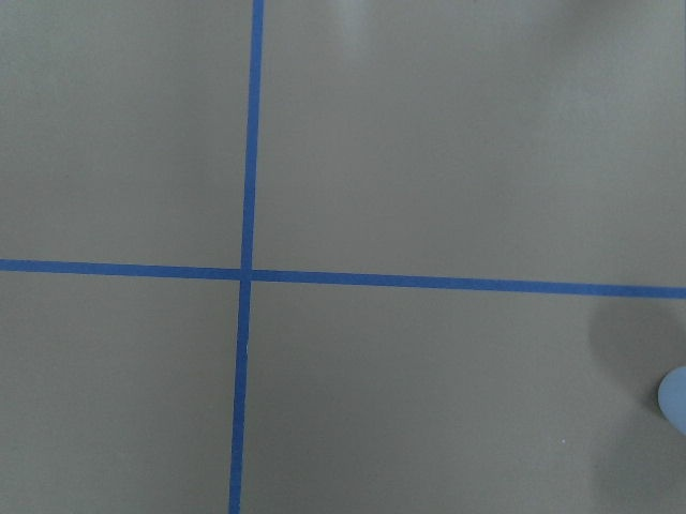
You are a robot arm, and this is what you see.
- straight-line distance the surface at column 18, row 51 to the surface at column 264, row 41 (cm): 22.4
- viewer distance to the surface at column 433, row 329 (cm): 43.9
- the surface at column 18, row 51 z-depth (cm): 45.1
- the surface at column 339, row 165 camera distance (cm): 44.6
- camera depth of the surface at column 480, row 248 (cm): 44.2
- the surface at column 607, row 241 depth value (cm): 44.3
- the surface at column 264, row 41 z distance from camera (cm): 45.2
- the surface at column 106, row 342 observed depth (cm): 43.8
